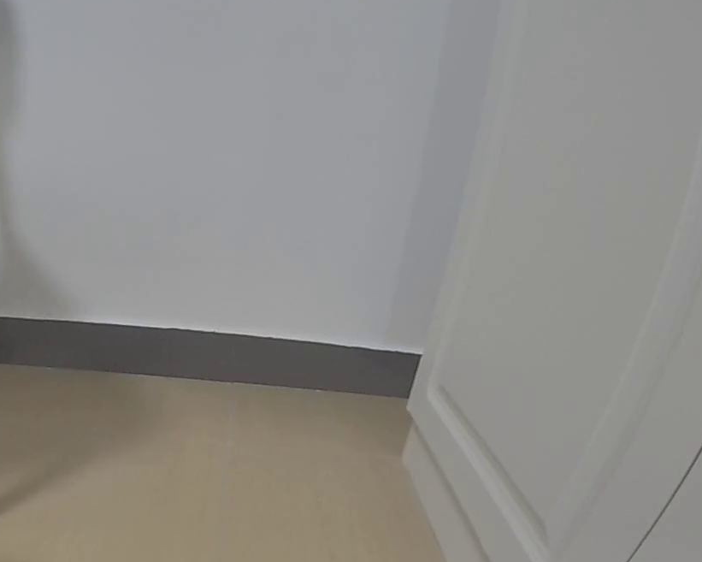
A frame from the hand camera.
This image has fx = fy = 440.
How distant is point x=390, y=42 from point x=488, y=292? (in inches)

About 18.3 inches apart.

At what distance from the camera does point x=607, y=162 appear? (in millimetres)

Estimated at 318 millimetres.

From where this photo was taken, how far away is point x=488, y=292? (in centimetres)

46.0 centimetres, roughly.

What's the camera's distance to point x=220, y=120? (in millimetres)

I'd say 678 millimetres.

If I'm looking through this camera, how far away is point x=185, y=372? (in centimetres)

Somewhere near 74.7 centimetres.

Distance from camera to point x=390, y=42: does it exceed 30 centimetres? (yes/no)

yes

